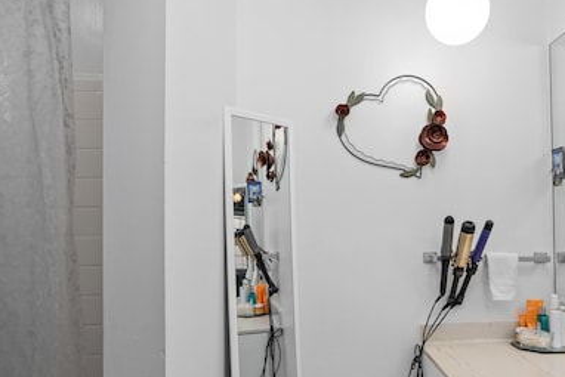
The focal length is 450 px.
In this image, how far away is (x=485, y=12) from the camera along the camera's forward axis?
5.08ft

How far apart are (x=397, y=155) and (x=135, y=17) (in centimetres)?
114

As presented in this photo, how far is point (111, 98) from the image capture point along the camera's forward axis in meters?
1.17

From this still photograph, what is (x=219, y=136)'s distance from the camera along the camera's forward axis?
1.65m

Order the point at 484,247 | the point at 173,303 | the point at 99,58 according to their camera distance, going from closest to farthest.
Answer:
1. the point at 173,303
2. the point at 484,247
3. the point at 99,58

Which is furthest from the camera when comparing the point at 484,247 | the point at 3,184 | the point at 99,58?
the point at 99,58

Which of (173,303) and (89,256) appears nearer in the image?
(173,303)

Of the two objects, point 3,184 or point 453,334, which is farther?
point 453,334

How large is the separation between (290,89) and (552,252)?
135 centimetres

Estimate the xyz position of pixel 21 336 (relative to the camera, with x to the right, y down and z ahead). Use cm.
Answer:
(-72, 42, 132)

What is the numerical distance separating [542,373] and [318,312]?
2.87 ft

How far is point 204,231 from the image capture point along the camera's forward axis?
1.44 metres

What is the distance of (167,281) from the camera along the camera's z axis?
1.11 metres

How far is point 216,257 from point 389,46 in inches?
45.4

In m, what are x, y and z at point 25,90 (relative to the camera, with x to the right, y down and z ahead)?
(-0.71, -0.27, 1.39)

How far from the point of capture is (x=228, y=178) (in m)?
1.65

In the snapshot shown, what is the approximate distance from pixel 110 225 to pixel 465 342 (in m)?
1.46

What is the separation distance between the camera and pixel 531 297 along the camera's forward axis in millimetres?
1811

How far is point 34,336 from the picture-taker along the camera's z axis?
52.0 inches

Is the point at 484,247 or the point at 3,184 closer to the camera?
the point at 3,184

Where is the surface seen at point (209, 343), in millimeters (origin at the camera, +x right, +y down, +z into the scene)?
(-227, 495, 1425)

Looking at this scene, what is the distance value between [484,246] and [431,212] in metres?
0.26

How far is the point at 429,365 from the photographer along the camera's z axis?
5.47ft
